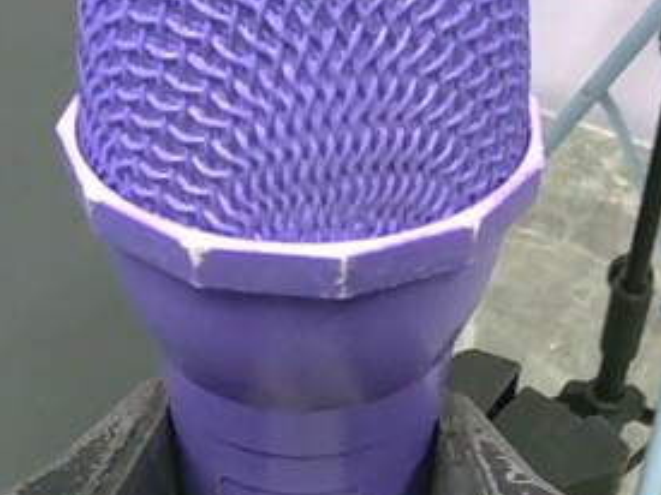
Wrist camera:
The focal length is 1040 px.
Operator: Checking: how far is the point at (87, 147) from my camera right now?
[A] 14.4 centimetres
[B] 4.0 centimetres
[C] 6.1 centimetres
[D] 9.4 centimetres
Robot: [D]
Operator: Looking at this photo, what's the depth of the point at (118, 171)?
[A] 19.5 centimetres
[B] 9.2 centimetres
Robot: [B]
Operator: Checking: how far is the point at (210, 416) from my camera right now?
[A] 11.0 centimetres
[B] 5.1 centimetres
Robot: [A]
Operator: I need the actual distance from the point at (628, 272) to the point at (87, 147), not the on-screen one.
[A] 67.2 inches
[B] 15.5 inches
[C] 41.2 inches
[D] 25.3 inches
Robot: [B]
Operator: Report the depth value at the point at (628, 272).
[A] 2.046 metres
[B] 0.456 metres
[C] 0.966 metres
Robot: [B]
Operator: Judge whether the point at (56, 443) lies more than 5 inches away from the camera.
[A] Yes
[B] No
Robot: [A]
